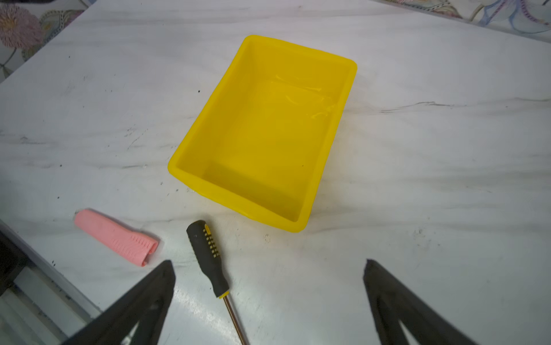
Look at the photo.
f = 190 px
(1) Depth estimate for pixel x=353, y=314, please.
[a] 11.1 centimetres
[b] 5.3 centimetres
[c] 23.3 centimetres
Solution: [c] 23.3 centimetres
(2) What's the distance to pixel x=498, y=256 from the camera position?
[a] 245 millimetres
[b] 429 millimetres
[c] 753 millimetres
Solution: [a] 245 millimetres
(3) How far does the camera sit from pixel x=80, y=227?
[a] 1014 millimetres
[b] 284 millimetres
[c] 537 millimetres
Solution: [b] 284 millimetres
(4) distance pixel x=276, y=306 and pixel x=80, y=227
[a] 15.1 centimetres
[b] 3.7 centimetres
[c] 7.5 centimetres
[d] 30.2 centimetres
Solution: [d] 30.2 centimetres
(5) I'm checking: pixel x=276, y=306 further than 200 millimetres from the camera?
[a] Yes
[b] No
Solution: [a] Yes
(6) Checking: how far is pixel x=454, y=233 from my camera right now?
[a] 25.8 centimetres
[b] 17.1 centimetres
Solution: [a] 25.8 centimetres
